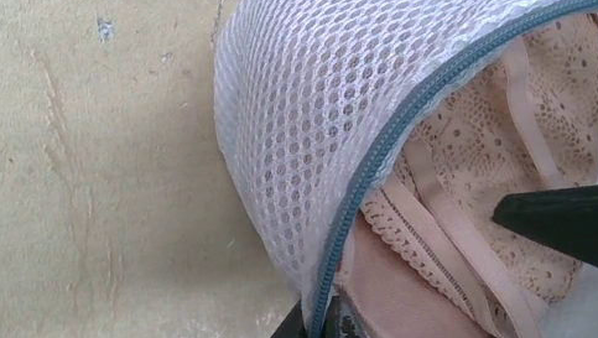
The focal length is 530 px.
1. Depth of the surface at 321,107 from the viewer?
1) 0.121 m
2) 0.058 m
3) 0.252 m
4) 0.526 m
1) 0.121 m
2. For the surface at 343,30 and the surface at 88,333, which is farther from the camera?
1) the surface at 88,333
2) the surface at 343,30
1) the surface at 88,333
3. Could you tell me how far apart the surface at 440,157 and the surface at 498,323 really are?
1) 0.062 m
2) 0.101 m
1) 0.062 m
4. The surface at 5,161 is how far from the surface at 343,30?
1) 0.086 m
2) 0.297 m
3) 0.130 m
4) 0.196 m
3) 0.130 m
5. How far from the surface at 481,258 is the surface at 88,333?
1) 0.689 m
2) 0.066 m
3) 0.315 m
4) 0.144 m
4) 0.144 m
